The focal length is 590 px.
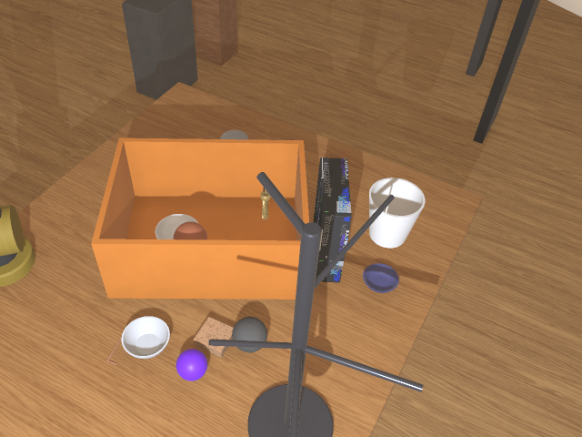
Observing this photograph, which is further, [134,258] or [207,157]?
[207,157]

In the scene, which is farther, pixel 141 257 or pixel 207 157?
pixel 207 157

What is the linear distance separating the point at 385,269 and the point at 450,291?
35.50 inches

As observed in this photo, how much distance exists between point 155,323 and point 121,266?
12.8cm

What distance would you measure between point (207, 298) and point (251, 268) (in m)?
0.134

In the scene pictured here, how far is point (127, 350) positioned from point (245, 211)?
0.430 metres

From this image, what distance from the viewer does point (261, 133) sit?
1.563 metres

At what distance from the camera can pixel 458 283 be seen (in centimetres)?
209.3

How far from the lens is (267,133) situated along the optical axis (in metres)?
1.564

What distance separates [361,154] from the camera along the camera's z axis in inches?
59.98

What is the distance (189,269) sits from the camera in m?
1.124

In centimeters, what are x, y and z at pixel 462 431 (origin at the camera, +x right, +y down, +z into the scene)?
(49.7, 61.9, 172.4)

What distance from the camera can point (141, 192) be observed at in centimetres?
137.0

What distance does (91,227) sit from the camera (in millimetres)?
1311

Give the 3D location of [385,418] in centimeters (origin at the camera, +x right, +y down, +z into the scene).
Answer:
(27.6, 58.7, 174.0)

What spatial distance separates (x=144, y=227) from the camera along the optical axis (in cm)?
131.5

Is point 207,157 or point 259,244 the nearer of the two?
point 259,244
